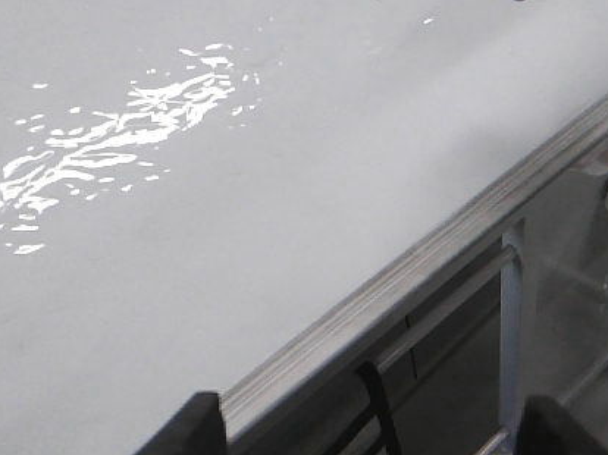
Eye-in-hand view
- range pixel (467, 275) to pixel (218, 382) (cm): 22
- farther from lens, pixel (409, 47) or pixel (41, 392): pixel (409, 47)
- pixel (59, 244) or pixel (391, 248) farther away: pixel (391, 248)
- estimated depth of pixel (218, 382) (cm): 32
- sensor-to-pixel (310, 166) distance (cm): 33
